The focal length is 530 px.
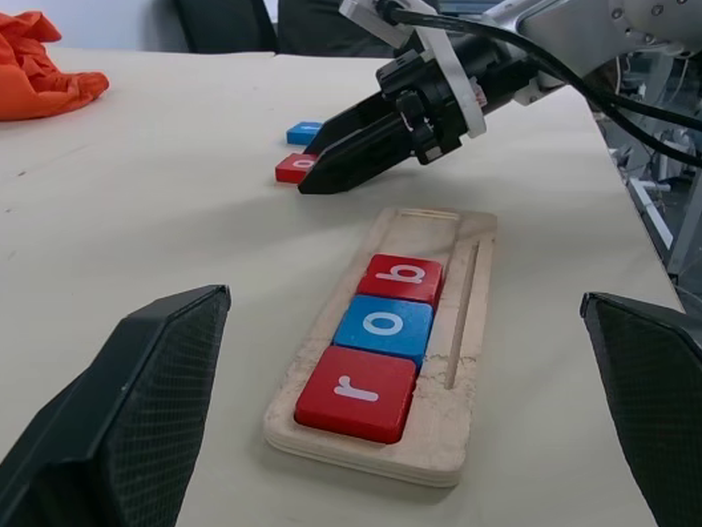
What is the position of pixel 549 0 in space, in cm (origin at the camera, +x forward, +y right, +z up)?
(27.4, 10.6, 14.0)

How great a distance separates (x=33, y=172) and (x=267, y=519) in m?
0.326

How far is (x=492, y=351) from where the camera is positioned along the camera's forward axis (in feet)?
0.640

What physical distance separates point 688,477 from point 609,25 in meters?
0.267

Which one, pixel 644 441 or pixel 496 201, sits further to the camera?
pixel 496 201

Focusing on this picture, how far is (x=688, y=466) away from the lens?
67 mm

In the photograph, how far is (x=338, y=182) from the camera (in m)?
0.310

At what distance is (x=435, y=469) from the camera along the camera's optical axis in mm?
138

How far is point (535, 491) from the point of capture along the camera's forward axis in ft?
0.467

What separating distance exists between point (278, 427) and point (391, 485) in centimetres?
3.6

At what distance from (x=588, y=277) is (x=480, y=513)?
14.3 cm

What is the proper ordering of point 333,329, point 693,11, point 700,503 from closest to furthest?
point 700,503 < point 333,329 < point 693,11

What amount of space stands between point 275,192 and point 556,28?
18.2 cm

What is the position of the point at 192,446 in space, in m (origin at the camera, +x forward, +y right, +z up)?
(0.082, -0.025, -0.029)

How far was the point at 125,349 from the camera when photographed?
70mm

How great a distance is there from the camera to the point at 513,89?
11.76 inches

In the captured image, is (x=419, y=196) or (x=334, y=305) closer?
(x=334, y=305)

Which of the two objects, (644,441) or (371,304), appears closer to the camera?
(644,441)

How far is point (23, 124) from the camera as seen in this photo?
465 millimetres

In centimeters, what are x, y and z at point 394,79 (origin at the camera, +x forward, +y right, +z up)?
(29.3, 2.4, 10.3)

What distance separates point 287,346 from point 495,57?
0.647 feet

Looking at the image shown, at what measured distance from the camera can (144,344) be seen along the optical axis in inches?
2.79

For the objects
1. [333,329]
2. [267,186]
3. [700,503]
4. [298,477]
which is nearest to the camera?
[700,503]
